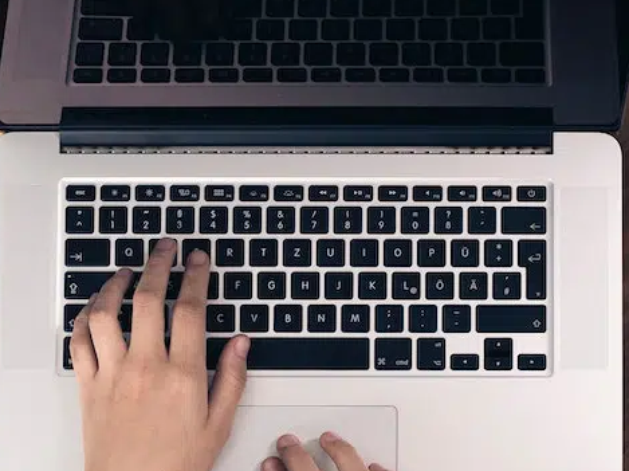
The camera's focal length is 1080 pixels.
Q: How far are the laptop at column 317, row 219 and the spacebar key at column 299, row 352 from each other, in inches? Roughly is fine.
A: 3 in
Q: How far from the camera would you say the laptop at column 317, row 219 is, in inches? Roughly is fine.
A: 24 in
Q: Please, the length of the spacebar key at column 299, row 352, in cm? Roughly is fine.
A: 9 cm
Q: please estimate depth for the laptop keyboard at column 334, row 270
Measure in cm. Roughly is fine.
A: 60 cm
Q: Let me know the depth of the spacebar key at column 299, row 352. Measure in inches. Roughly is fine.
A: 24 in
